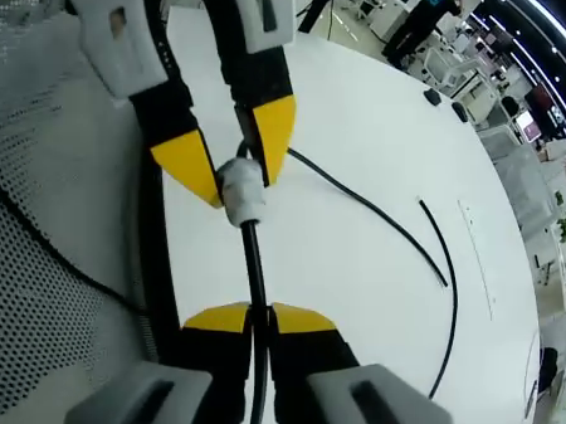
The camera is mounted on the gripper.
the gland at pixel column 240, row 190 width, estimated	0.019 meters
